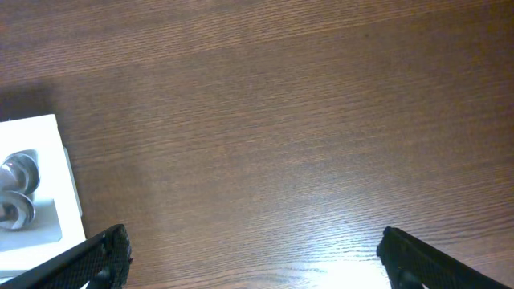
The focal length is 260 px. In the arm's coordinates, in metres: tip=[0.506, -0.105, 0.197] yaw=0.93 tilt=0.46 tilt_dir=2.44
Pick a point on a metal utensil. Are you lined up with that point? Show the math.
Metal utensil: pixel (17, 205)
Where the gripper would land: (250, 179)
Offset right in the picture ~ -0.224 m
Offset up in the picture ~ -0.024 m
Picture right, in the arm's axes = (cos(yaw), sin(yaw)) = (cos(0.93), sin(0.93)) = (0.598, 0.802)
Picture up, in the arm's axes = (-sin(yaw), cos(yaw)) = (-0.802, 0.598)
Move = offset right * picture right + offset up * picture up = -0.224 * (0.598, 0.802) + (-0.024) * (-0.802, 0.598) = (-0.115, -0.194) m
New position = tip + move = (0.506, -0.105) + (-0.115, -0.194) = (0.391, -0.299) m
Length of the move = sqrt((-0.115)**2 + (-0.194)**2) = 0.226 m
Lined up (within 0.02 m)? 0.226 >= 0.02, so no
